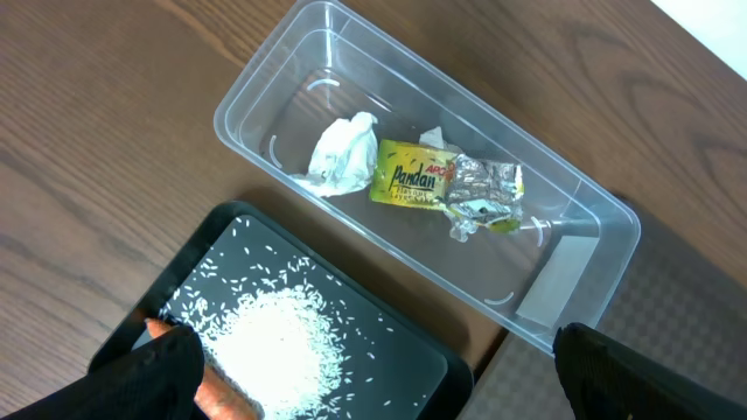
Query: How far sideways must you move the gripper to be aligned with the white tissue near 343,156, in mm? Roughly is fine. Leave out the unit. Use signs: + is right.
Result: -28
Query: How far forward of the tool tip is the white tissue near 343,156, along the tool axis, in mm? Roughly is fine. Leave out the unit.
Result: 242
